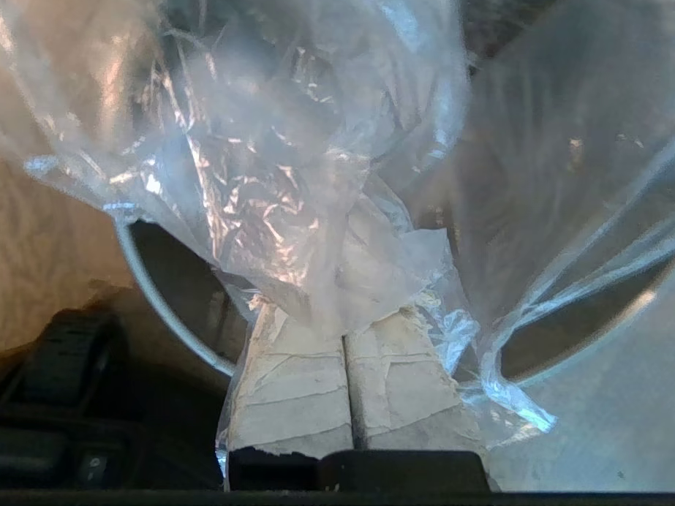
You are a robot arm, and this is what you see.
Query: Camera distance of point column 38, row 246, in inches?
Result: It's 18.3 inches away.
Query: Estimate depth: point column 643, row 357. In inches, please.
Result: Roughly 24.6 inches from the viewpoint.
Query: From this vantage point, how far off is point column 172, row 369, in inches?
Result: Roughly 22.3 inches from the viewpoint.
